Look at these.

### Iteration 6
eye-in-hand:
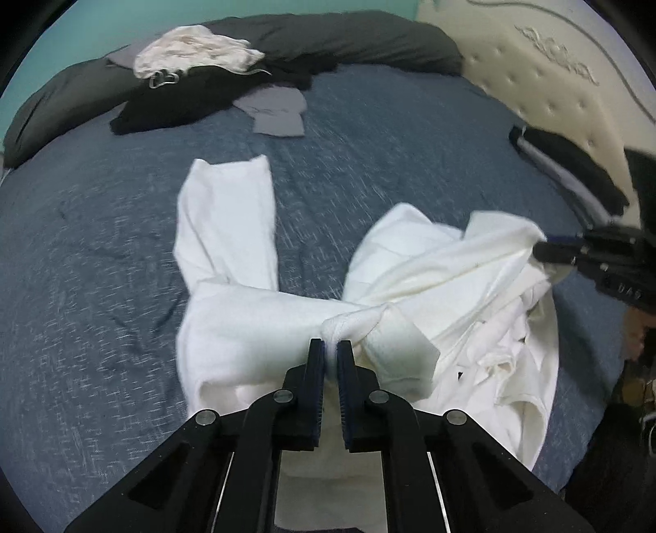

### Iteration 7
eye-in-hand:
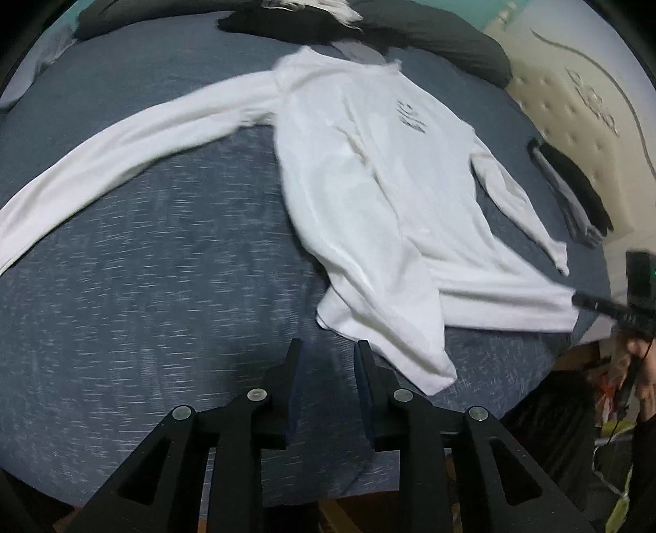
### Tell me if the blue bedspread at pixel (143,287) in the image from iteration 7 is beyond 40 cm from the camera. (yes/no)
No.

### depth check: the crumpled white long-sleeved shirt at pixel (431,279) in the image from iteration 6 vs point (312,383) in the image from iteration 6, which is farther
The crumpled white long-sleeved shirt at pixel (431,279) in the image from iteration 6.

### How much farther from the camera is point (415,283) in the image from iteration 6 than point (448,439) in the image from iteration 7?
9.8 cm.

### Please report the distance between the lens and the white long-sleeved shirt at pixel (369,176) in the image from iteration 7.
26.4 cm.

